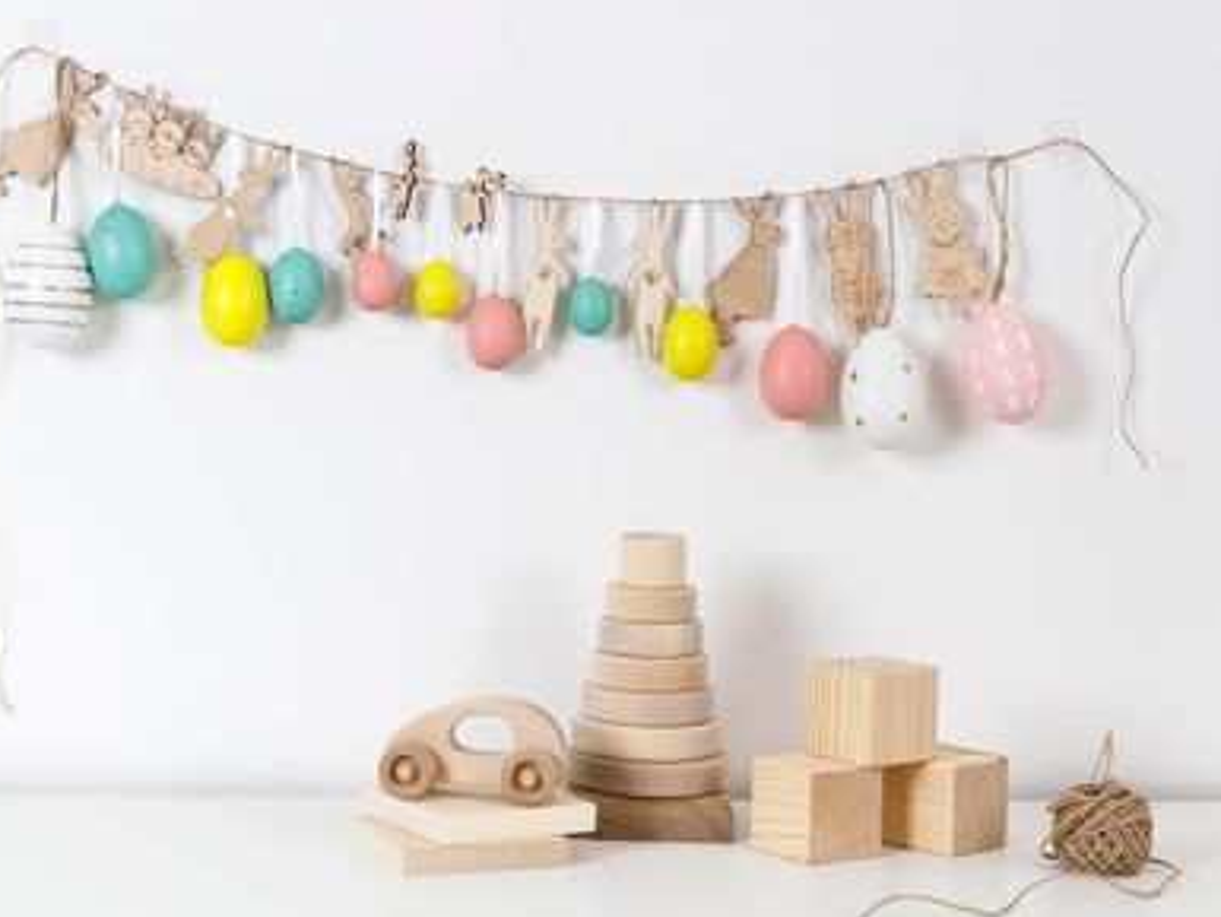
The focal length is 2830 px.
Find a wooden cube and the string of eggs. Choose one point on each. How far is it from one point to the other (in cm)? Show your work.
Wooden cube: at (946, 804), depth ≈ 172.8 cm
String of eggs: at (496, 325), depth ≈ 182.6 cm
Difference in the image plane ≈ 40.6 cm
Depth difference = 182.6 − 172.8 = 9.8 cm
Total distance = √(difference in the image plane² + depth difference²) = √(40.6² + 9.8²) = 41.8 cm
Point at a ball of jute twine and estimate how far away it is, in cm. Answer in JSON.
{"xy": [1083, 842], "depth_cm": 168.4}
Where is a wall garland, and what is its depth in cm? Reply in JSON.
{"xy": [550, 283], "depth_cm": 184.5}
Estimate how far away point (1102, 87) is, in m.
1.910
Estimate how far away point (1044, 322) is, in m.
1.910
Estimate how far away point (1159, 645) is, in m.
1.935
